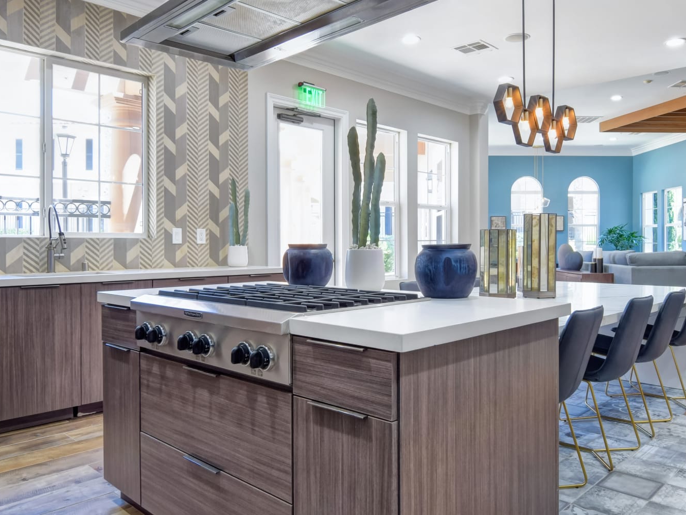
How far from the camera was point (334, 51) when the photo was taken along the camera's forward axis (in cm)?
508

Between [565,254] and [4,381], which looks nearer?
[4,381]

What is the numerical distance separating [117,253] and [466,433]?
129 inches

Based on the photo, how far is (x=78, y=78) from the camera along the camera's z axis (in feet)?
13.0

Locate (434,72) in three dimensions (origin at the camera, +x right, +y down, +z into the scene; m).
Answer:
(0.94, -1.88, 5.72)

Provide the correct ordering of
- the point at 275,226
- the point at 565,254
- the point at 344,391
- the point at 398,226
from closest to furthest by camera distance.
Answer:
the point at 344,391
the point at 275,226
the point at 398,226
the point at 565,254

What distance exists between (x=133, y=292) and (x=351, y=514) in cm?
130

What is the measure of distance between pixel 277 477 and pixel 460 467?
0.45 metres

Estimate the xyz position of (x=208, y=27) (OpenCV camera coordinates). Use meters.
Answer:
(-0.43, -0.75, 1.90)

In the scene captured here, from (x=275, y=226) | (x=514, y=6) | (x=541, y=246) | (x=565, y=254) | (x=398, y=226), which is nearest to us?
(x=541, y=246)

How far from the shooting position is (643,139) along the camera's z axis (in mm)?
10832

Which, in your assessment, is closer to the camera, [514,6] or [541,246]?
[541,246]

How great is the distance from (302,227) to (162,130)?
61.1 inches

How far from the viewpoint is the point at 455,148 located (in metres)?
6.74

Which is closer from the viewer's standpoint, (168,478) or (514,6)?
(168,478)

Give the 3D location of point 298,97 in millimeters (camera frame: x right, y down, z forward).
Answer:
(-380, -1396, 5026)

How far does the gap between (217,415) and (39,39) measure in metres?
3.10

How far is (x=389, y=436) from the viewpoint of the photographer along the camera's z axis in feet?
3.66

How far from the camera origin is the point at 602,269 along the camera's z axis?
281 inches

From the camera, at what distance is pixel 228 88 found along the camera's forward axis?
458 centimetres

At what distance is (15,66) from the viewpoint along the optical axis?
3.70 metres

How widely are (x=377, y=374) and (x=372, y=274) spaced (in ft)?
3.27

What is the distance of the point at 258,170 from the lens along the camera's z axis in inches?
189
